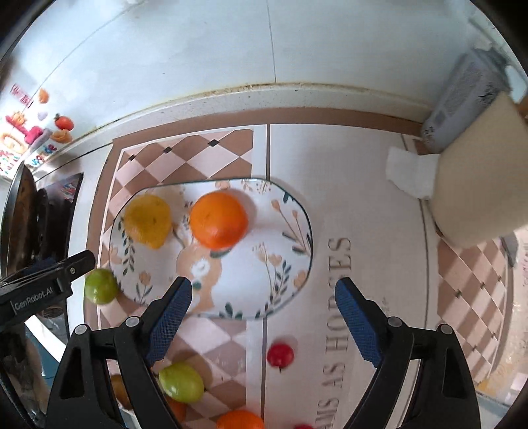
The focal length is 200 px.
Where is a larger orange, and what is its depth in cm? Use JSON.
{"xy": [218, 222], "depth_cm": 19.7}
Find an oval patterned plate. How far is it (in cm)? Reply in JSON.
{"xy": [248, 280], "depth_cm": 22.6}
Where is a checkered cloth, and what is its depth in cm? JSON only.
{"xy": [211, 346], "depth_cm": 21.8}
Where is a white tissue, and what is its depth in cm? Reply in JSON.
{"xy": [411, 172], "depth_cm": 23.2}
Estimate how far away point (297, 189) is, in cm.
25.5
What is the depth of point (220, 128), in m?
0.294
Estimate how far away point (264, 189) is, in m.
0.235
